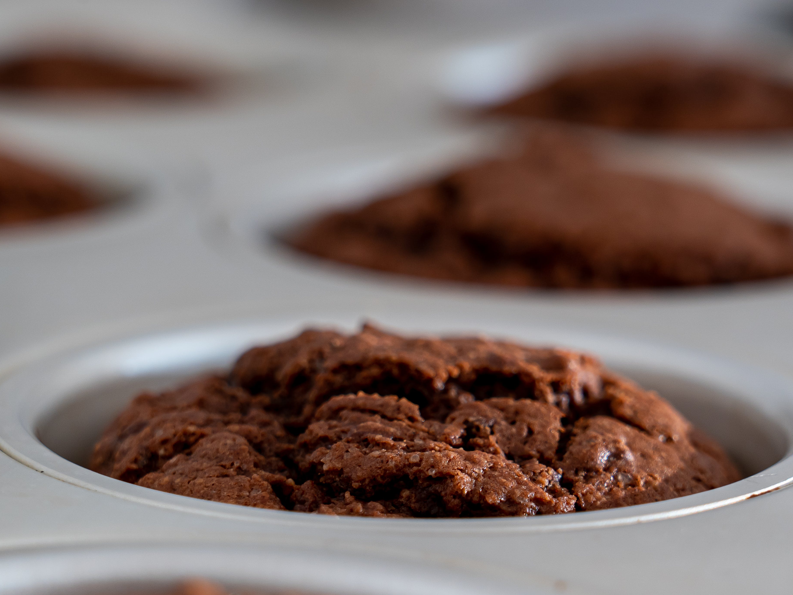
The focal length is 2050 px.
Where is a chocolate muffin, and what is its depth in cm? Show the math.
Position in the image: (412, 434)
Edge pixels: (110, 424), (729, 460)
Size in pixels = sqrt((729 - 110)^2 + (460 - 424)^2) = 620 px
Actual size: about 5.2 cm
Depth = focal length * actual size / size in pixels = 2050 * 5.2 / 620 = 17.2 cm
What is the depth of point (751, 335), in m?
0.20
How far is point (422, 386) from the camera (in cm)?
17.5
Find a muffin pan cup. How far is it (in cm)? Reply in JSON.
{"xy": [164, 360], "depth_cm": 19.6}
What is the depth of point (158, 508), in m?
0.16
